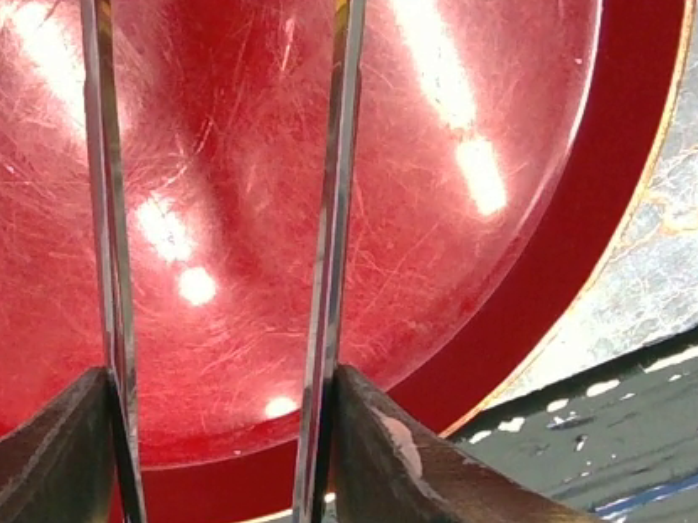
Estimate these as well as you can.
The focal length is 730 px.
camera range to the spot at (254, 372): 24.5 cm.
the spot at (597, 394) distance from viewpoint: 27.7 cm.
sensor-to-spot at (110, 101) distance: 19.5 cm.
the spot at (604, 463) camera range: 29.2 cm.
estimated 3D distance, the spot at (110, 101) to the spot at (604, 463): 22.4 cm.
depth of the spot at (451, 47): 20.8 cm.
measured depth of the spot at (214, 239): 22.1 cm.
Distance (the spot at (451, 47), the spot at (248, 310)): 9.9 cm.
